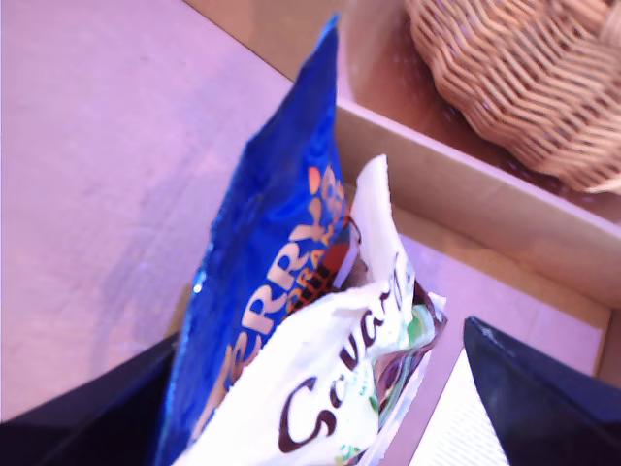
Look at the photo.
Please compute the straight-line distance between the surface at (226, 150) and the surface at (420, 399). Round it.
17 centimetres
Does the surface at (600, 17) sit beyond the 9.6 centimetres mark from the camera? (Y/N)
Y
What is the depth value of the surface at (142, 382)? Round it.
10 centimetres
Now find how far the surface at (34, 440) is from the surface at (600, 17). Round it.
21 centimetres
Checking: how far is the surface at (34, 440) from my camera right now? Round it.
7 centimetres
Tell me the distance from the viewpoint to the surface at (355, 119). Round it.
20 centimetres
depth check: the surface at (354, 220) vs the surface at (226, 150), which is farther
The surface at (226, 150)
